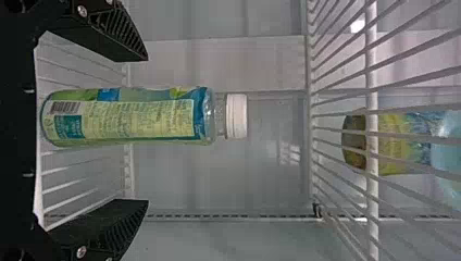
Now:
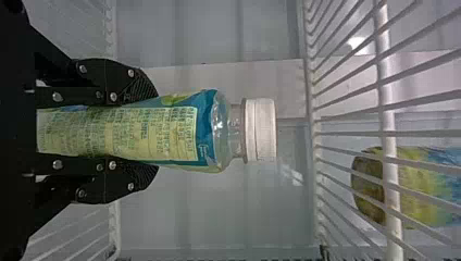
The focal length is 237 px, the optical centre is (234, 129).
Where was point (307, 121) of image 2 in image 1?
[305, 93]
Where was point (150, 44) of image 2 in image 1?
[161, 19]
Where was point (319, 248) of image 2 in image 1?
[312, 206]
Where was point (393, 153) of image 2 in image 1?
[375, 107]
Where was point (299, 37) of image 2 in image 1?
[301, 13]
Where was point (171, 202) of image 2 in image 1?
[179, 166]
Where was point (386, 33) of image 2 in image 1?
[374, 4]
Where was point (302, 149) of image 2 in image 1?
[300, 119]
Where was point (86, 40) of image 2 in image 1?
hidden
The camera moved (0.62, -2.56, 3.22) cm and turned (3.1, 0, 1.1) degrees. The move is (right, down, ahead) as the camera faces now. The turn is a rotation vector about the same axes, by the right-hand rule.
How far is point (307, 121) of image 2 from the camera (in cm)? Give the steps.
Same point in image 1: (305, 93)
Lens distortion: small
With the camera's turn undone = (305, 93) rotated by (-3.1, 0, -1.1) degrees = (304, 105)
Shift in y = 105 - 121 = -16 px
Pixels from centre = 105 - 129 = -24 px
Depth = (focal length * move down - pixels from centre * move ahead) / shift = (237 * (-2.56) - (-24) * 3.22) / (-16) = (-606.72 - (-77.28)) / (-16) = -529.44 / (-16) = 33.1 cm
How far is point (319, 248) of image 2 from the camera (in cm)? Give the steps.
Same point in image 1: (312, 206)
Lens distortion: small
With the camera's turn undone = (312, 206) rotated by (-3.1, 0, -1.1) degrees = (315, 219)
Shift in y = 219 - 248 = -29 px
Pixels from centre = 219 - 129 = 90 px
Depth = (focal length * move down - pixels from centre * move ahead) / shift = (237 * (-2.56) - 90 * 3.22) / (-29) = (-606.72 - 289.8) / (-29) = -896.52 / (-29) = 30.9 cm
